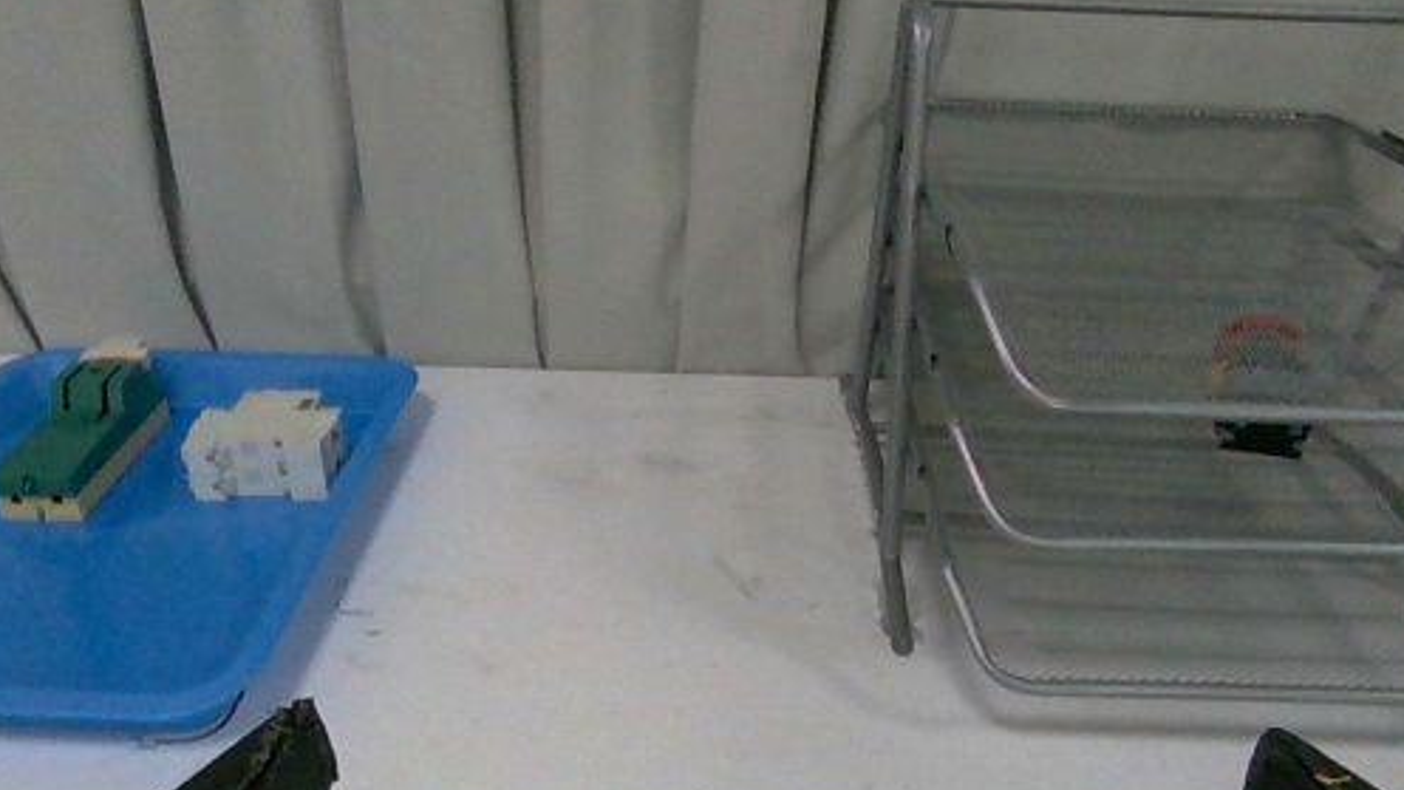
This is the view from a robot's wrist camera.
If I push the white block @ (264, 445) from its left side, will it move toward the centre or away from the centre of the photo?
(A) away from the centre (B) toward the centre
B
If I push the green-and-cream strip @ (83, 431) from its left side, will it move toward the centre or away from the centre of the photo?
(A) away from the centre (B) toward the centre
B
